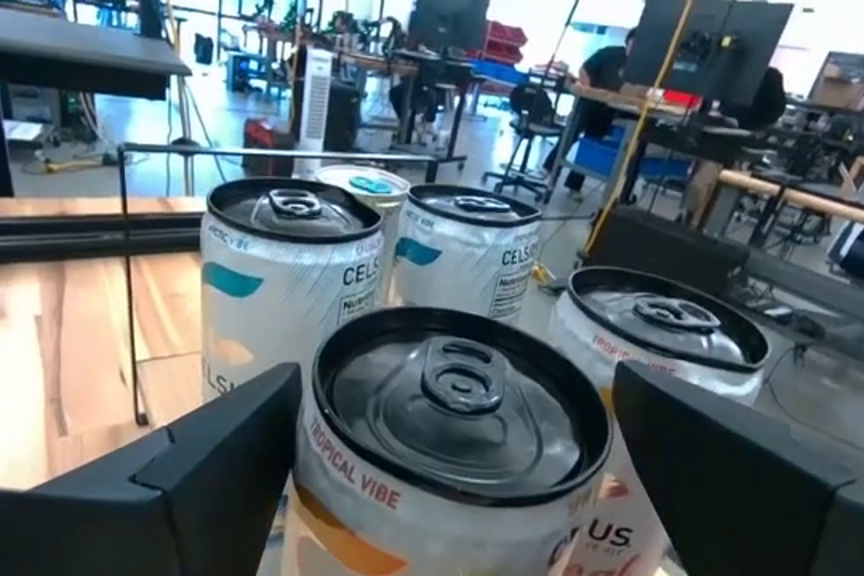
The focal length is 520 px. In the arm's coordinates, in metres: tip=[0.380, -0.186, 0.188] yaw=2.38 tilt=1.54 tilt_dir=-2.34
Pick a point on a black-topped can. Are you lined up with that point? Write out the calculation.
Black-topped can: at (458, 420)
Where the gripper would land if it went straight down: (465, 379)
Error right in the image ~ -0.004 m
Error up in the image ~ -0.019 m
Image right, in the arm's axes = (cos(yaw), sin(yaw)) = (cos(2.38), sin(2.38)) = (-0.724, 0.690)
Image up, in the arm's axes = (-sin(yaw), cos(yaw)) = (-0.690, -0.724)
Move = error right * image right + error up * image up = -0.004 * (-0.724, 0.690) + (-0.019) * (-0.690, -0.724) = (0.016, 0.011) m
Goal = tip + move = (0.380, -0.186) + (0.016, 0.011) = (0.396, -0.175) m
Length of the move = sqrt(0.016**2 + 0.011**2) = 0.019 m
Lined up (within 0.02 m)? 0.019 < 0.02, so yes
